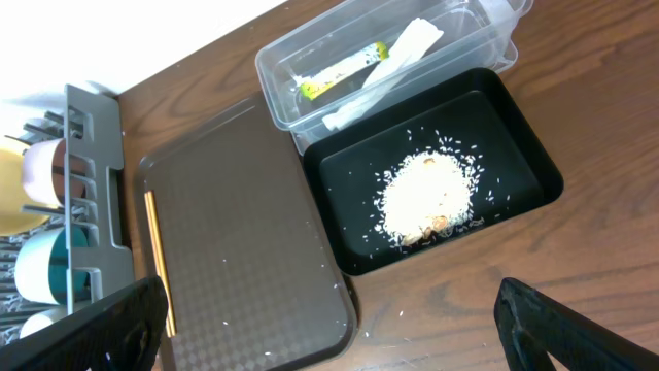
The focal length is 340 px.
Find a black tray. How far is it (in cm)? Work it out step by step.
Location: (465, 108)
Endpoints: (319, 209), (531, 128)
Size in pixels = √((531 − 319)² + (209 − 128)²) = 227 px
Actual size ≈ 28.0 cm
Distance from the camera = focal length × actual size / size in pixels = 340 × 28.0 / 227 = 41.9 cm
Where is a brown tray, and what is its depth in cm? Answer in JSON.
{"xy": [264, 317], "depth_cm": 46.1}
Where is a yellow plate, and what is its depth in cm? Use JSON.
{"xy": [19, 222], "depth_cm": 54.9}
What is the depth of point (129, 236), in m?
0.572
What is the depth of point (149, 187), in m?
0.584
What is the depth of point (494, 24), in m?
0.365
